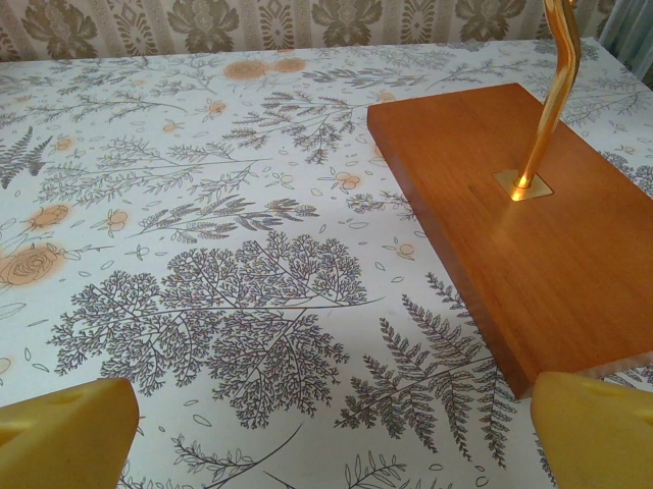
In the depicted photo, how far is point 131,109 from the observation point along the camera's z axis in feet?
1.078

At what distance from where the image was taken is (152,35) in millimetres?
398

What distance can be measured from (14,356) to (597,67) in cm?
46.9

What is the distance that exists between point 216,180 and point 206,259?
0.067m

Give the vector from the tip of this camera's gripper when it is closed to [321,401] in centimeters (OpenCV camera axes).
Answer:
(-0.4, 3.1, 7.5)

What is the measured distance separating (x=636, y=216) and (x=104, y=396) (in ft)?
0.816

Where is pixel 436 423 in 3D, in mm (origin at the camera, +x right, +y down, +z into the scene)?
(43, 73, 161)

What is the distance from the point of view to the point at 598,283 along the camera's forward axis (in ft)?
0.598

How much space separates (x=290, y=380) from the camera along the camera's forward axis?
17.5cm

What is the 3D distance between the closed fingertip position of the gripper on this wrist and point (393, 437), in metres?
0.081

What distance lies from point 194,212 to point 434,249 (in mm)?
145

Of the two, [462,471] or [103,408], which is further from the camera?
[462,471]

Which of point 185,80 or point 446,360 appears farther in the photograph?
point 185,80

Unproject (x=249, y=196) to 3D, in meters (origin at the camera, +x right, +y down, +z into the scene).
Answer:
(-0.051, -0.031, 0.254)

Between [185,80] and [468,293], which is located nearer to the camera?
[468,293]

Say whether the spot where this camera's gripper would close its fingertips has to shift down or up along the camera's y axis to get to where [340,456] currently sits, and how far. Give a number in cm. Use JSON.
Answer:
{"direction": "down", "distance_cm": 4.7}

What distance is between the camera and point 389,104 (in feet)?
0.941

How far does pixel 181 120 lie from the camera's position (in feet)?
1.032

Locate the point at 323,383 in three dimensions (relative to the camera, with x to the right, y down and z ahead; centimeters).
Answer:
(-0.2, 6.1, 17.4)

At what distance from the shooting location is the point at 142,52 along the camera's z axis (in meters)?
0.410

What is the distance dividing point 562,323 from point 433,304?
0.185 ft

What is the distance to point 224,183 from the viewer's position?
262 millimetres

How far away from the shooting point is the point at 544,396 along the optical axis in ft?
0.292

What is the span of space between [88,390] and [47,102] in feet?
1.173

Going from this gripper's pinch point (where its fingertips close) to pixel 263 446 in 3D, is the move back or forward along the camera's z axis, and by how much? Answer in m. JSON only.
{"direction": "forward", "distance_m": 0.064}

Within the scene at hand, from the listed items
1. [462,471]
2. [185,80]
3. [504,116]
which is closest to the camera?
[462,471]

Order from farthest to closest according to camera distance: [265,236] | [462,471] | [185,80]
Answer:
[185,80], [265,236], [462,471]
